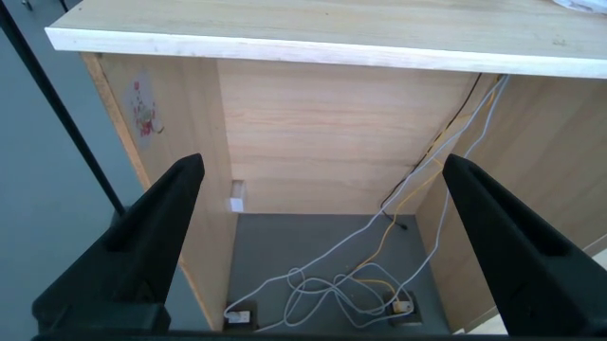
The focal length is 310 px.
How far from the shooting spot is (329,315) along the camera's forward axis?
1.114 meters

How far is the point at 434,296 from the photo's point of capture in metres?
1.184

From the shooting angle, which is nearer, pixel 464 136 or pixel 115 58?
pixel 115 58

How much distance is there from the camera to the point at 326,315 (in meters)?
1.114

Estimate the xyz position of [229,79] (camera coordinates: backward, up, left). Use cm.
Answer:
(-86.1, 26.6, 20.2)

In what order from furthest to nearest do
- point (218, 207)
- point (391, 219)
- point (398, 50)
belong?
point (391, 219) > point (218, 207) > point (398, 50)

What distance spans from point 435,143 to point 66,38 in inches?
41.09

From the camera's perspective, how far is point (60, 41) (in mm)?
219

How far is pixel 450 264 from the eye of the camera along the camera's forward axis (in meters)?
1.127

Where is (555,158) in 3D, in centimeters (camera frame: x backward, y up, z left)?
(-73.1, 4.4, -57.2)

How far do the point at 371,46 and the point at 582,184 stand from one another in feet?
2.302

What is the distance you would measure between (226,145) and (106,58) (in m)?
0.761

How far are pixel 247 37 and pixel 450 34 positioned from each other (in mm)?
172

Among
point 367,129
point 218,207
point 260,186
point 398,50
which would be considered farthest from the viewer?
point 260,186

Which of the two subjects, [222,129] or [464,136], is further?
[464,136]

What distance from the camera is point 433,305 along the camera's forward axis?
1.164 m

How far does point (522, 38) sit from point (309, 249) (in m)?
1.068

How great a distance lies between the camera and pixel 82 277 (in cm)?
7.6

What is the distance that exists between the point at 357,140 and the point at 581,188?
1.893ft

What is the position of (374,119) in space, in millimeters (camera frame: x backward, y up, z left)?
(-993, 179, -218)

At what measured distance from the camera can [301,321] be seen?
43.21 inches

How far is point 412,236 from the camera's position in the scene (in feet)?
4.323

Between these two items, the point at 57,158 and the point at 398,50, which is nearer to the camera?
the point at 398,50
